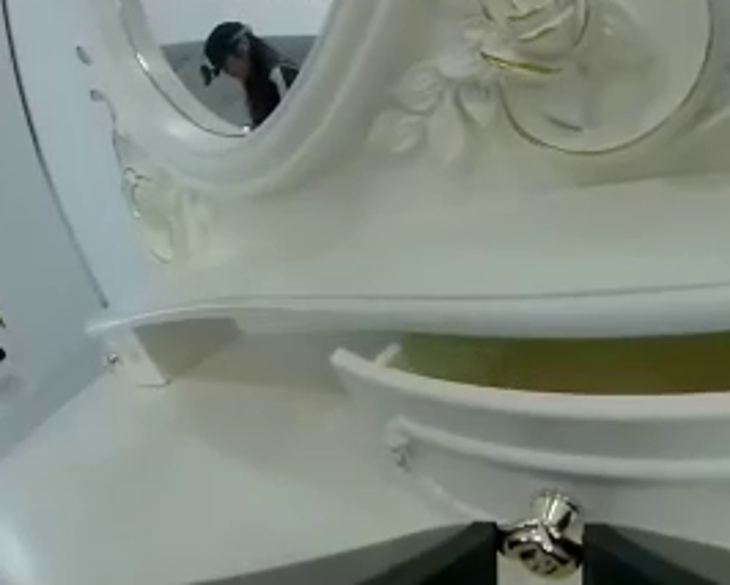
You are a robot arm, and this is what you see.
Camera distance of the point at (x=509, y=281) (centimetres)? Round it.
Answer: 12 centimetres
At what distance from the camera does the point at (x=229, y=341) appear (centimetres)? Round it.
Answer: 48 centimetres
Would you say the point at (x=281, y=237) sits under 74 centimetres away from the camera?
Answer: yes
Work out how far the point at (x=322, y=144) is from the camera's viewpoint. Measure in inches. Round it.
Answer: 12 inches
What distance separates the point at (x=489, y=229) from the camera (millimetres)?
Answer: 191 millimetres
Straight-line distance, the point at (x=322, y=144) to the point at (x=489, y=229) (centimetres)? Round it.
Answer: 16 centimetres
